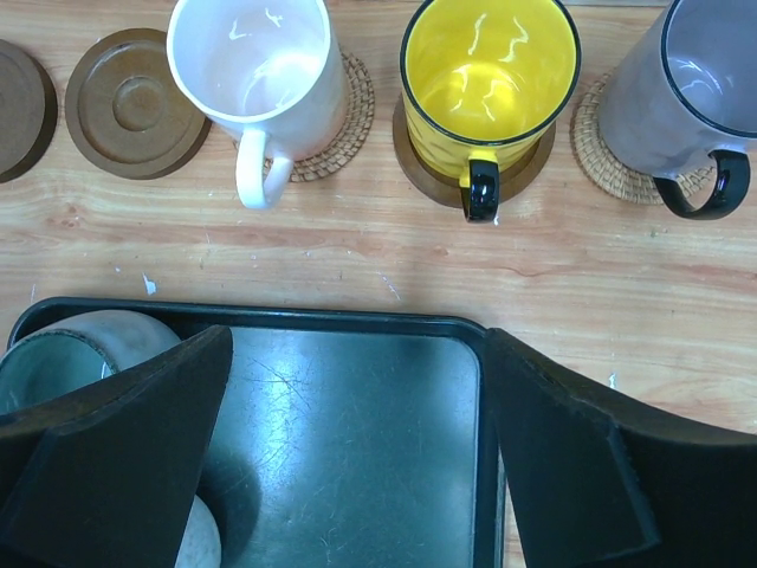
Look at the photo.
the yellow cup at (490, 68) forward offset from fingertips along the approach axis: 21 centimetres.
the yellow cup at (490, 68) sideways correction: Right: 8 centimetres.
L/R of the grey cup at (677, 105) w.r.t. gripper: Right.
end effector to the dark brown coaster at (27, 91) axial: 24 centimetres.
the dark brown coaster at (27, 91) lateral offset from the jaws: Left: 25 centimetres.
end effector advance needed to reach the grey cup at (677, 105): 13 centimetres.
